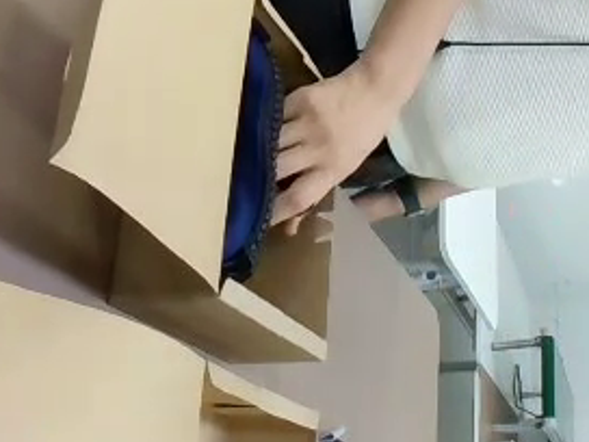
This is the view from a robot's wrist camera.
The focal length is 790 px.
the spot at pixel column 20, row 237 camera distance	20.5 inches
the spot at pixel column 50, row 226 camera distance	21.8 inches
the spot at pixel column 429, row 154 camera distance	38.8 inches
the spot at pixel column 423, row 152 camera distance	39.1 inches
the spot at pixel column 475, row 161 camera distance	38.2 inches
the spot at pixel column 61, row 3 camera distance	23.8 inches
